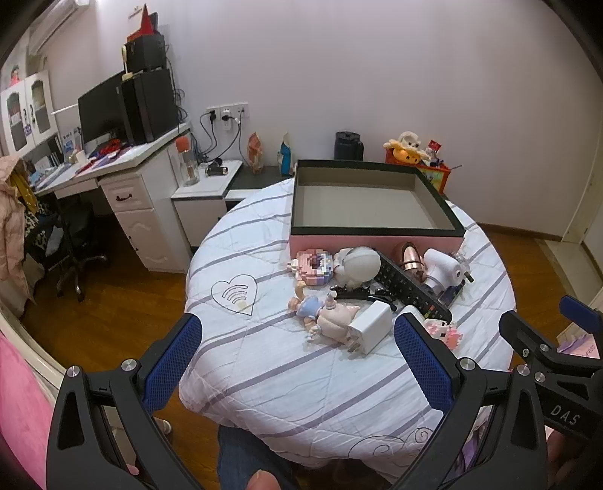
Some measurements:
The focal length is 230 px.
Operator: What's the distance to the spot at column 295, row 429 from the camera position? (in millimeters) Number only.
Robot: 183
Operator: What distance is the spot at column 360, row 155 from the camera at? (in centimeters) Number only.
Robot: 110
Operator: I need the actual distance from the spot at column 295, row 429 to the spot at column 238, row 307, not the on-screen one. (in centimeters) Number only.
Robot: 17
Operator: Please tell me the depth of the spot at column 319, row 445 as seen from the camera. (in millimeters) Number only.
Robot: 171
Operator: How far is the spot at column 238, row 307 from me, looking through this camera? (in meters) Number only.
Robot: 0.29
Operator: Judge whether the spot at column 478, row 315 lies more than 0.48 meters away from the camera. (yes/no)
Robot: no
